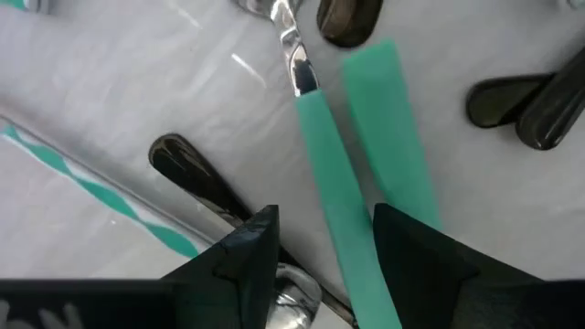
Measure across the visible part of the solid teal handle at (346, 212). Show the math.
True size ≈ 1.5 cm
Edge pixels: (325, 219), (365, 207)
Size in pixels = sqrt((365 - 325)^2 + (219 - 207)^2) = 42 px
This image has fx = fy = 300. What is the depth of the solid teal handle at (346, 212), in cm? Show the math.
Depth = focal length * true size / size in pixels = 300 * 1.5 / 42 = 10.7 cm
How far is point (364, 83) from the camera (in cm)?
9.5
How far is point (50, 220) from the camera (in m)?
0.125
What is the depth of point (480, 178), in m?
0.116
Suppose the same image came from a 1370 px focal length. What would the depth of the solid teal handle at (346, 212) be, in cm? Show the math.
Depth = focal length * true size / size in pixels = 1370 * 1.5 / 42 = 48.9 cm
